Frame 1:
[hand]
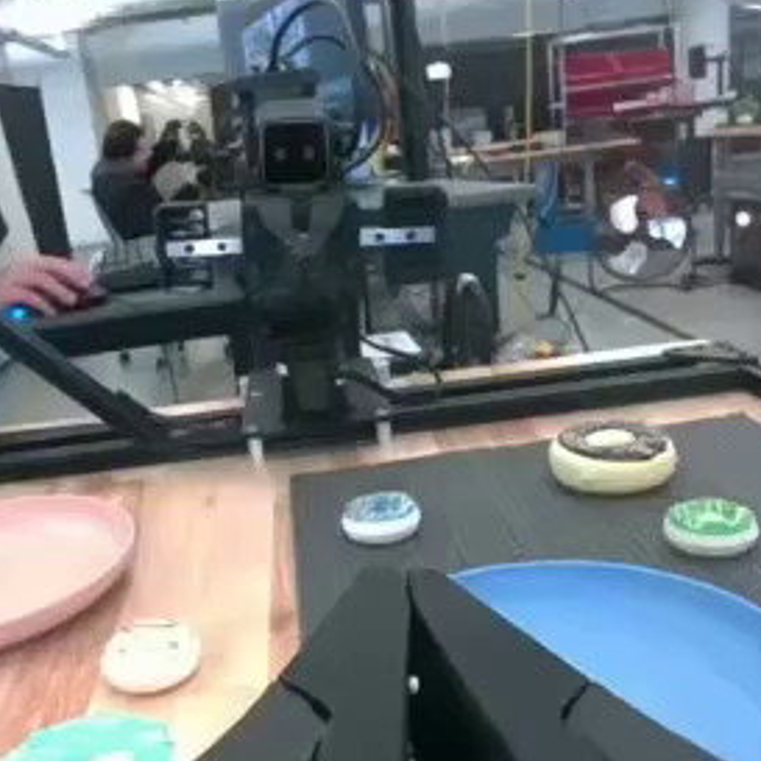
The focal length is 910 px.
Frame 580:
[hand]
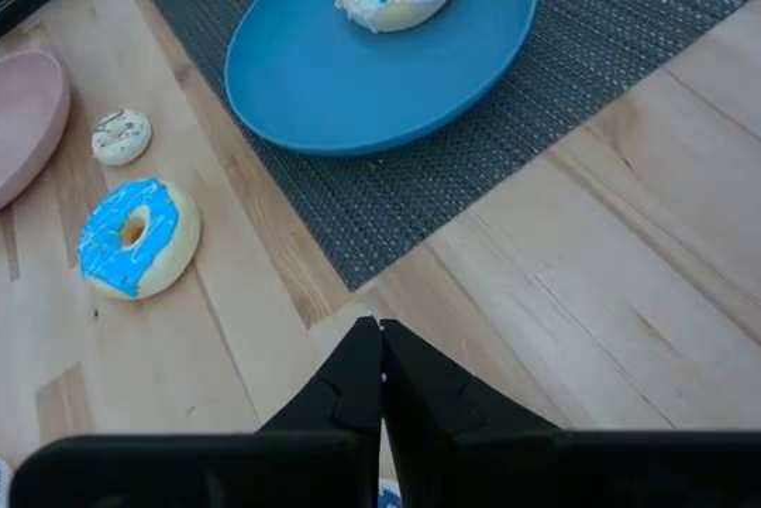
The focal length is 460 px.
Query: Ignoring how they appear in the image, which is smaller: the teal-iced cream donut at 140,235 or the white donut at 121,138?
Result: the white donut
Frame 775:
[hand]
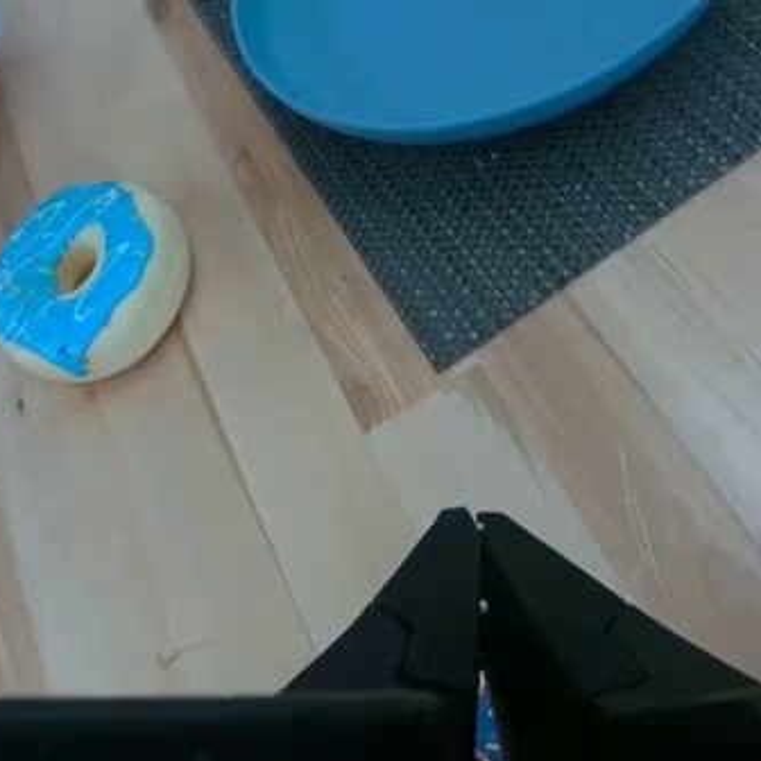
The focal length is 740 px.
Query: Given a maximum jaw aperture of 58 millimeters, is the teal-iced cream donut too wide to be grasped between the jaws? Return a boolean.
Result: true
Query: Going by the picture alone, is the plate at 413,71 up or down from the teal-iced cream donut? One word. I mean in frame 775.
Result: up
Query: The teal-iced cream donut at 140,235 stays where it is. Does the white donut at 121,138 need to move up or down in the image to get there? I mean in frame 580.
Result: down
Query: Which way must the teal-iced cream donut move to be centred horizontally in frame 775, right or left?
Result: right
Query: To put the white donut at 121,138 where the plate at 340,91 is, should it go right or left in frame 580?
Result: right
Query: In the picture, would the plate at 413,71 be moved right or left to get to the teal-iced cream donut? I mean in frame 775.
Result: left
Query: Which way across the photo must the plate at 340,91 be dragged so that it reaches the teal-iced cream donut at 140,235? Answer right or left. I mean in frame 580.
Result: left
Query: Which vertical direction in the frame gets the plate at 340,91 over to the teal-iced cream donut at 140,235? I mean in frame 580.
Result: down
